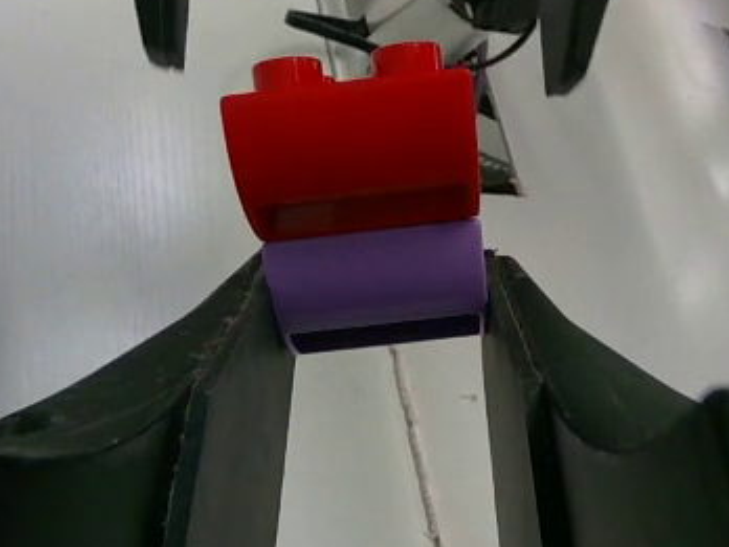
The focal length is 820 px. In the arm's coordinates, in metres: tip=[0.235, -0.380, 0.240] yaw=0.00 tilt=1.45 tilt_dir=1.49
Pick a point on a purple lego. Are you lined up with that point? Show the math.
Purple lego: at (373, 286)
Going straight down, the gripper lands at: (75, 487)
Gap right in the image ≈ -0.016 m (measured parallel to the ground, though from here the point appears right of the landing spot)
Gap up in the image ≈ -0.014 m (measured parallel to the ground, though from here the point appears above the landing spot)
Image right, in the arm's axes = (cos(yaw), sin(yaw)) = (cos(0.00), sin(0.00)) = (1.000, 0.000)
Image up, in the arm's axes = (-sin(yaw), cos(yaw)) = (0.000, 1.000)
Move = gap right × image right + gap up × image up = -0.016 × (1.000, 0.000) + (-0.014) × (0.000, 1.000) = (-0.016, -0.014) m
Target = tip + move = (0.235, -0.380) + (-0.016, -0.014) = (0.219, -0.394) m
Length of the move = √((-0.016)² + (-0.014)²) = 0.021 m
Lined up (within 0.02 m)? 0.021 ≥ 0.02, so no
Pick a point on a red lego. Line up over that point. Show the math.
Red lego: at (352, 145)
Going straight down, the gripper lands at: (75, 487)
Gap right in the image ≈ -0.029 m (measured parallel to the ground, though from here the point appears right of the landing spot)
Gap up in the image ≈ -0.004 m
Image right, in the arm's axes = (cos(yaw), sin(yaw)) = (cos(0.00), sin(0.00)) = (1.000, 0.000)
Image up, in the arm's axes = (-sin(yaw), cos(yaw)) = (0.000, 1.000)
Move = gap right × image right + gap up × image up = -0.029 × (1.000, 0.000) + (-0.004) × (0.000, 1.000) = (-0.029, -0.004) m
Target = tip + move = (0.235, -0.380) + (-0.029, -0.004) = (0.206, -0.384) m
Length of the move = √((-0.029)² + (-0.004)²) = 0.029 m
Lined up already (within 0.02 m)? 0.029 ≥ 0.02, so no
